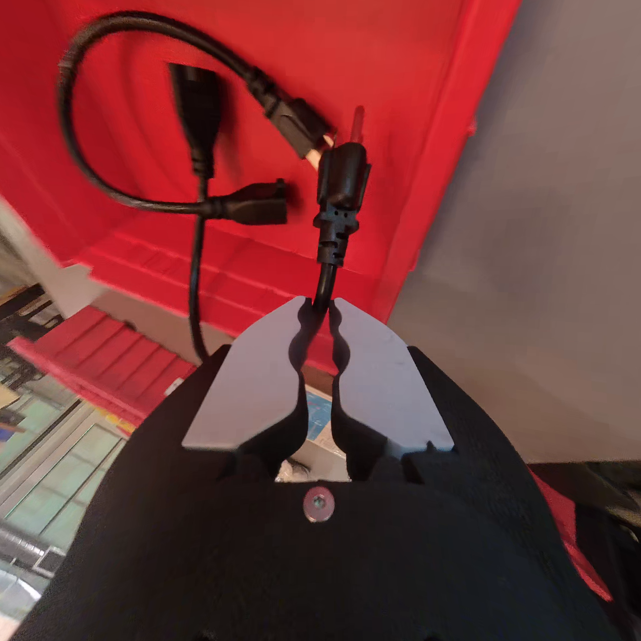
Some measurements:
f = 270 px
<question>Ranking the point at (442, 10) and the red bin at (347, 52) by distance from the camera, which comes out farther? Format: JSON</question>
<answer>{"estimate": "red bin at (347, 52)"}</answer>
<question>For the log: distance between the point at (455, 214) and the red bin at (347, 52) in mm? Format: JSON</question>
<answer>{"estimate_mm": 114}</answer>
<question>Now find how far the point at (517, 22) is from the point at (379, 99). Give it in mm. Format: JSON</question>
<answer>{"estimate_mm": 64}</answer>
<question>I'm trying to tell which is farther from the camera, the point at (386, 118) or the point at (517, 22). Format: JSON</question>
<answer>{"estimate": "point at (386, 118)"}</answer>
